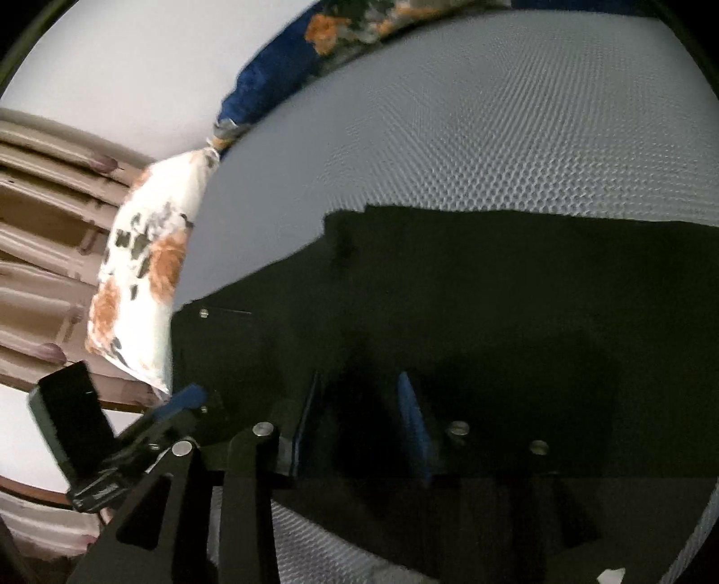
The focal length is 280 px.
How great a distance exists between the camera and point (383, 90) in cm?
23.3

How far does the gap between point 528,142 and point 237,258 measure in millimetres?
334

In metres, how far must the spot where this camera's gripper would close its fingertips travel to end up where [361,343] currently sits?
0.04

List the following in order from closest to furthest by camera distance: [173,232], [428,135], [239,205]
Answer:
[428,135]
[239,205]
[173,232]

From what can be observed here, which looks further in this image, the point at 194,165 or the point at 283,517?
the point at 194,165

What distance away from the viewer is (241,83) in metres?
0.36

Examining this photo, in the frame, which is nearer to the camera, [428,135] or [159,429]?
[159,429]

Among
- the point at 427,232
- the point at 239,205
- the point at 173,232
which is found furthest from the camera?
the point at 173,232

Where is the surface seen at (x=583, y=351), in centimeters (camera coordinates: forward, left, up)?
(9.5, -10.3, -2.1)

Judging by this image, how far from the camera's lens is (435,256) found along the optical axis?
6.01 inches

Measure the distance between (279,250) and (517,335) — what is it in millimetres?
227

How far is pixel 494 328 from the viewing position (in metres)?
0.12

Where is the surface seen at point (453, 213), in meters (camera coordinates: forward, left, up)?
(0.155, -0.058, 0.055)

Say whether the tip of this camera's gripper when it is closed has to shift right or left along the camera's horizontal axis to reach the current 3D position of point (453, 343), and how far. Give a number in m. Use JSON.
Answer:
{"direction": "right", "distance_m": 0.048}

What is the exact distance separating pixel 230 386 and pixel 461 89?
1.097ft

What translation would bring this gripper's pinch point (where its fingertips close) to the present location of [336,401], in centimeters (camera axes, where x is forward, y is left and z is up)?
(3.2, 1.4, -2.2)

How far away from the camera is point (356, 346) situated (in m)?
0.17

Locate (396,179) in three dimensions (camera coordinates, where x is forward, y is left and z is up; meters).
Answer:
(0.194, -0.029, 0.095)

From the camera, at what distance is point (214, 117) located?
540 millimetres

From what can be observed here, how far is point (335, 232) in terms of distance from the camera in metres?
0.19

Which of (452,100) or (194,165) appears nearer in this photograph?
(452,100)

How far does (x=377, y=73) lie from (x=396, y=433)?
36.9 cm

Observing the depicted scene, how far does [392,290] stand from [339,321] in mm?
41

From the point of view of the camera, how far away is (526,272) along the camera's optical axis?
0.12 m

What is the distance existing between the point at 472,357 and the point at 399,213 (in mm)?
102

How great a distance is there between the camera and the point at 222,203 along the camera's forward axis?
44.0cm

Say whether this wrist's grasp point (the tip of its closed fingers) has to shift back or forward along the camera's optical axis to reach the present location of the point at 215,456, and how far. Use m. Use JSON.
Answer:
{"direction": "back", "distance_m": 0.059}
